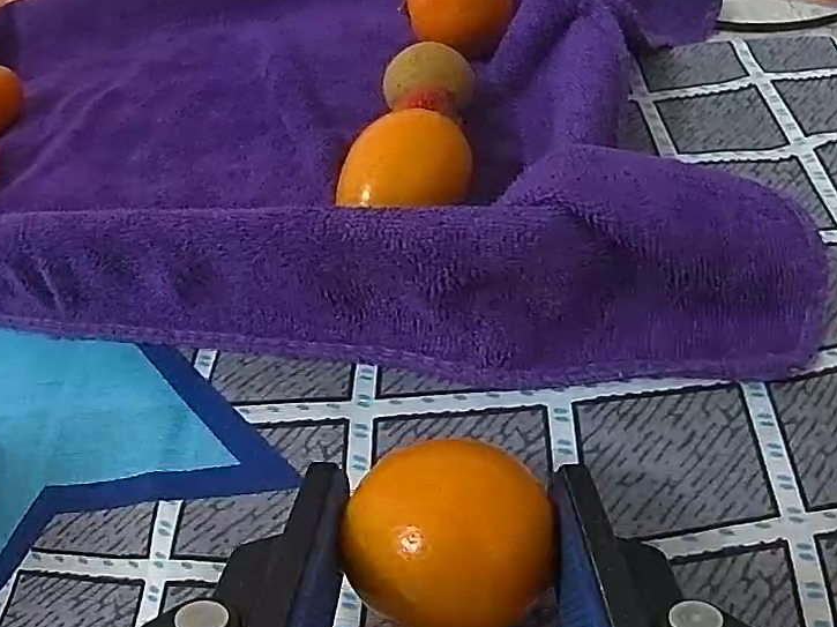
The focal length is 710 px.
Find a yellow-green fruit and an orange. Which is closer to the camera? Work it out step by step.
Yellow-green fruit: pixel (424, 67), depth ~ 20.7 cm
Orange: pixel (449, 530), depth ~ 9.7 cm
Compare the depths: 9.7 < 20.7
Closer to the camera: orange
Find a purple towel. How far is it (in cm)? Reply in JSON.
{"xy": [200, 98], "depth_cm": 25.8}
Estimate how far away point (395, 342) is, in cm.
15.5
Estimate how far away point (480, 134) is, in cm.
20.7
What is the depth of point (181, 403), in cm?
16.1
